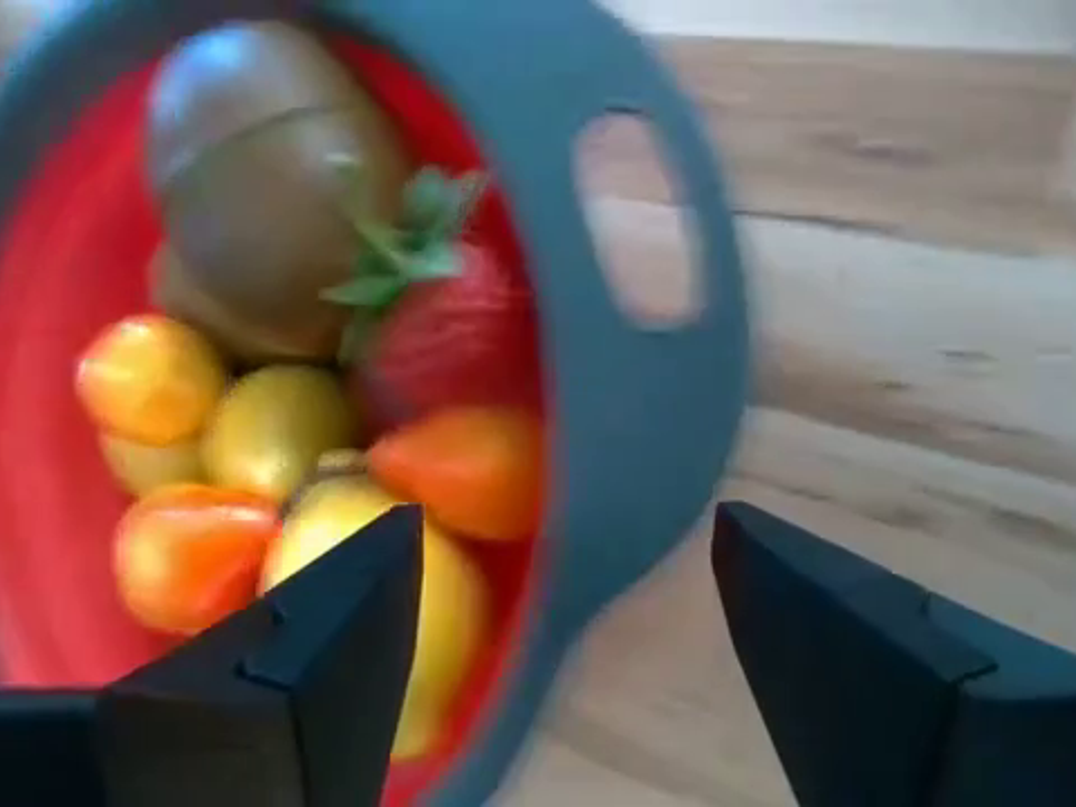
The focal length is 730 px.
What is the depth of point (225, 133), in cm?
13.5
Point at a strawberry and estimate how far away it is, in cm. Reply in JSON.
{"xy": [440, 339], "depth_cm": 13.0}
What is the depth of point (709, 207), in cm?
9.8
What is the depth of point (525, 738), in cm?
10.8
